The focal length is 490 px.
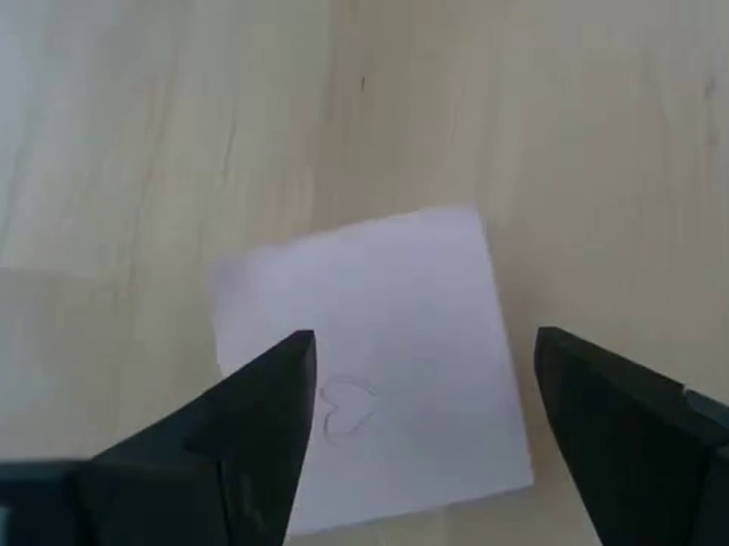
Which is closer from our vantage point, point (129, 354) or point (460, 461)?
point (460, 461)

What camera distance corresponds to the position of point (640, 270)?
0.13 metres

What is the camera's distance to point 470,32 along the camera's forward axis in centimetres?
14.7

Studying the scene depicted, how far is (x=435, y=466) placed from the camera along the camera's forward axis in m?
0.11

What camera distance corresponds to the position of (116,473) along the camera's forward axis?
0.04m

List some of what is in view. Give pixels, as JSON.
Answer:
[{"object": "pink square notepad", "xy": [374, 342]}]

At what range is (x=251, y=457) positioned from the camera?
66mm

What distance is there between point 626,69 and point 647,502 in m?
0.12

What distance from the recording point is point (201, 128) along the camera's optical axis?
0.15 meters

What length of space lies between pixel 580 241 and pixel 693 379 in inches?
1.83

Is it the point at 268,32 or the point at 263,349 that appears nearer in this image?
the point at 263,349

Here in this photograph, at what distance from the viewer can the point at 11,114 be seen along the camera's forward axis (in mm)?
156

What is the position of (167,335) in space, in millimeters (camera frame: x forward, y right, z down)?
(140, -55, 18)

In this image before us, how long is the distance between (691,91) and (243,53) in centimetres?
13.5

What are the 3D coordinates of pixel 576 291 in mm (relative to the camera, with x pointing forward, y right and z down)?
(131, 58, 5)

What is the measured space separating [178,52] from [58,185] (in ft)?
0.18

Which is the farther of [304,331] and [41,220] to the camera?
[41,220]

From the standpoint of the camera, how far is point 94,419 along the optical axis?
0.452ft
